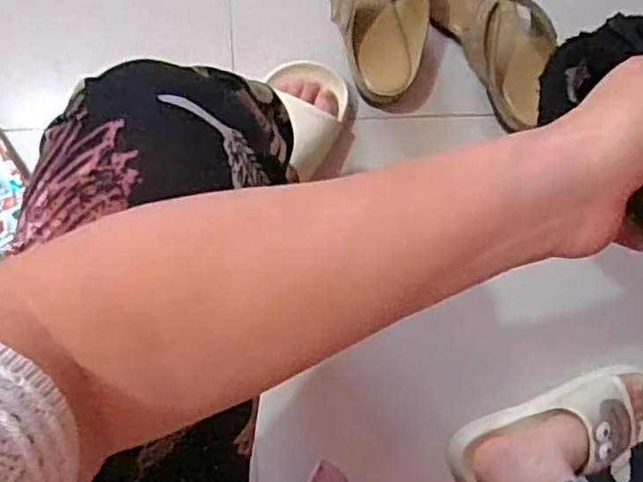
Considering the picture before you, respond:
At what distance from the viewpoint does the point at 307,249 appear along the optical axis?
9.17 inches

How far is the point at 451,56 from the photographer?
0.76 m

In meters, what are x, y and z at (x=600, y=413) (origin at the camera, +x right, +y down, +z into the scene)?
(0.306, 0.190, 0.693)

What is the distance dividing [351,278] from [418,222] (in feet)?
0.10

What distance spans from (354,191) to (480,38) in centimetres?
51.7

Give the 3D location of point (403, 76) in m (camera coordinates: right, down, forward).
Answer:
(0.087, -0.168, 0.712)

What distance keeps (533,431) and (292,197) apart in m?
0.57

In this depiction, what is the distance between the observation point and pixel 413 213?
0.785ft

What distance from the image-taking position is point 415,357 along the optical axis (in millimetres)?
761

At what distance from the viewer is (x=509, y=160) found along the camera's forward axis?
9.80 inches

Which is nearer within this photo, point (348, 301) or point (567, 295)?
point (348, 301)

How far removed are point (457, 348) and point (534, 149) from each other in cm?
54.6

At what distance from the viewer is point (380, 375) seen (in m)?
0.76

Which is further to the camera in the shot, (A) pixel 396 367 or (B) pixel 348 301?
(A) pixel 396 367

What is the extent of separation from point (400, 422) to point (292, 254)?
594 mm

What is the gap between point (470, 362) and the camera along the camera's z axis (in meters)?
0.77

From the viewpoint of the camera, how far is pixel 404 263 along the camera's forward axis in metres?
0.24

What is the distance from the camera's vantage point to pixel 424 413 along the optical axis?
774mm

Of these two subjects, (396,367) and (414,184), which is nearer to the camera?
(414,184)

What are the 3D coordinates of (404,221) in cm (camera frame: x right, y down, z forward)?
(3.0, -0.6, 23.9)
